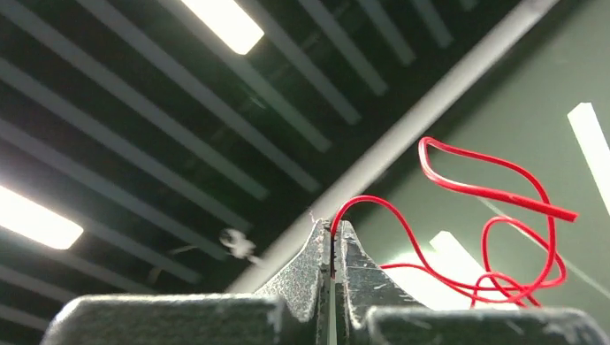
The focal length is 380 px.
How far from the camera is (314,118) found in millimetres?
2729

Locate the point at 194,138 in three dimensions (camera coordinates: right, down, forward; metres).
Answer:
(-0.708, -0.220, 2.545)

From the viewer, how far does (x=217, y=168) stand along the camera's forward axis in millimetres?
2691

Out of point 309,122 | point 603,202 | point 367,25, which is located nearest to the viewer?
point 603,202

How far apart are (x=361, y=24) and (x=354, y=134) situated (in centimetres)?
78.9

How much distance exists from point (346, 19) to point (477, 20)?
105.7cm

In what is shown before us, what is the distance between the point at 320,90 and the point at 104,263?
1.889 metres

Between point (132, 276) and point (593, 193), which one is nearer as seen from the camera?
point (593, 193)

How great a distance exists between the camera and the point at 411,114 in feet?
9.376

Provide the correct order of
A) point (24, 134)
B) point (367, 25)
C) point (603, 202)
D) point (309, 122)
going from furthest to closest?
point (309, 122), point (367, 25), point (24, 134), point (603, 202)

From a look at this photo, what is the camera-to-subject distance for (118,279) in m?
2.780

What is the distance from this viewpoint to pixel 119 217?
2592 mm

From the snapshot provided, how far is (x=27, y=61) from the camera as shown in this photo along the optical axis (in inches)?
82.31

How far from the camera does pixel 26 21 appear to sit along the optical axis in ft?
6.578

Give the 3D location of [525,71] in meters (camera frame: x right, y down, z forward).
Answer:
(1.496, -0.689, 2.480)

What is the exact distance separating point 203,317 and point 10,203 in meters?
2.826

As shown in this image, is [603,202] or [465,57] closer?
[603,202]

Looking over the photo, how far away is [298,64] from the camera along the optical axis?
8.142 ft

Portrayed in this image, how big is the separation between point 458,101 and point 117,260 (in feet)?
8.748

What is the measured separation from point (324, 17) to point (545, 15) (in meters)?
1.549

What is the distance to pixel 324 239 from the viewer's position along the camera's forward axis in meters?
0.124

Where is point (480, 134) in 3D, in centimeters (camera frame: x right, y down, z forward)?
(120.2, -26.4, 252.9)
